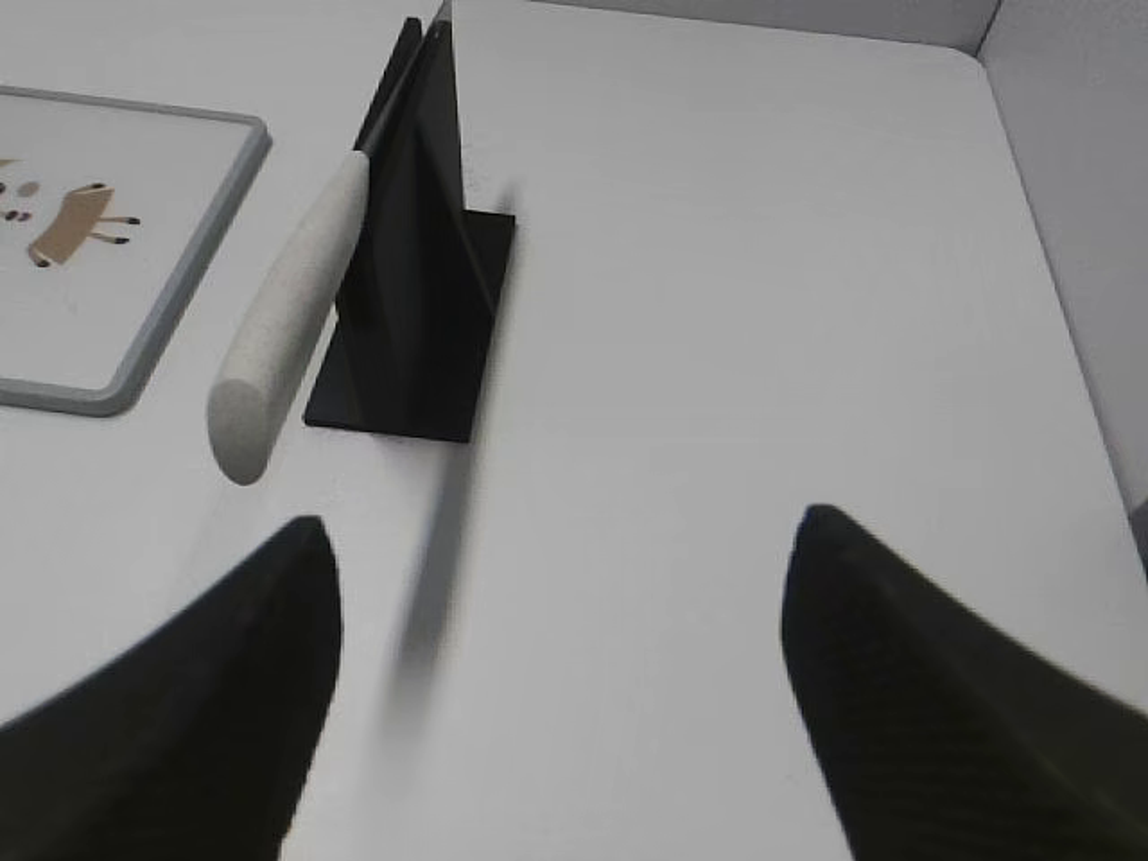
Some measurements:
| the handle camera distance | 24.8 centimeters |
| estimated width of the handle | 2.3 centimeters |
